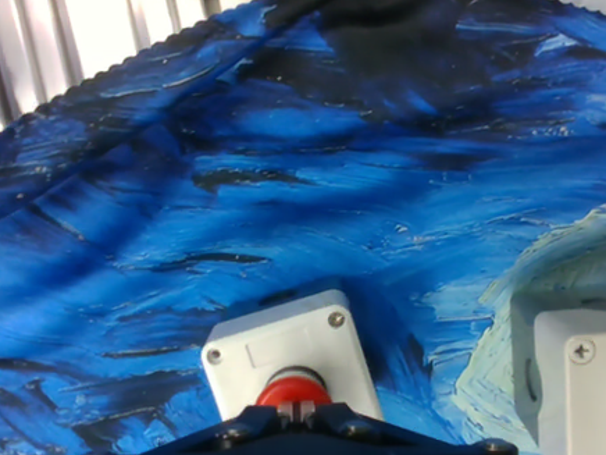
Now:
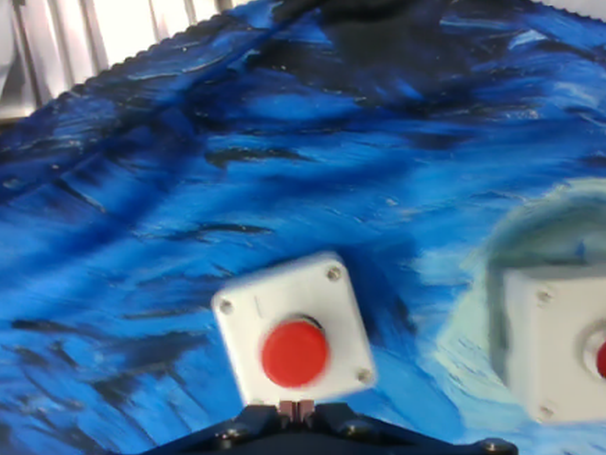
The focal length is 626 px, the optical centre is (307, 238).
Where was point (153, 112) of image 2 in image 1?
[131, 131]
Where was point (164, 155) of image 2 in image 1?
[147, 177]
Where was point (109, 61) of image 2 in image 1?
[83, 73]
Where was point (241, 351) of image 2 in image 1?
[231, 405]
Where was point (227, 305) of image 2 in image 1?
[215, 354]
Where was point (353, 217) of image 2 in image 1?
[359, 246]
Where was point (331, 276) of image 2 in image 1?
[333, 321]
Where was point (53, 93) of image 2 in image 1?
[21, 110]
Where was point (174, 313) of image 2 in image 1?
[161, 351]
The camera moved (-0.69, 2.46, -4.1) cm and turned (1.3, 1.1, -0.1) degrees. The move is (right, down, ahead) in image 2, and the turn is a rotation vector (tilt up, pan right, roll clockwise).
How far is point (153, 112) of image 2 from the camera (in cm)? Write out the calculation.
In image 1: (131, 131)
Lens distortion: small
With the camera's turn undone = (131, 131) rotated by (-1.3, -1.1, 0.1) degrees = (119, 145)
Shift in x = 119 - 153 = -34 px
Pixels from centre = 119 - 307 = -188 px
Depth = (focal length * move right - pixels from centre * move ahead) / shift = (626 * (-0.69) - (-188) * (-4.1)) / (-34) = (-431.94 - 770.8) / (-34) = -1202.74 / (-34) = 35.4 cm
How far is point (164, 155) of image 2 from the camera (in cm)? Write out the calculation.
In image 1: (147, 177)
Lens distortion: small
With the camera's turn undone = (147, 177) rotated by (-1.3, -1.1, 0.1) degrees = (135, 191)
Shift in y = 191 - 155 = 36 px
Pixels from centre = 191 - 238 = -47 px
Depth = (focal length * move down - pixels from centre * move ahead) / shift = (626 * 2.46 - (-47) * (-4.1)) / 36 = (1539.96 - 192.7) / 36 = 1347.26 / 36 = 37.4 cm
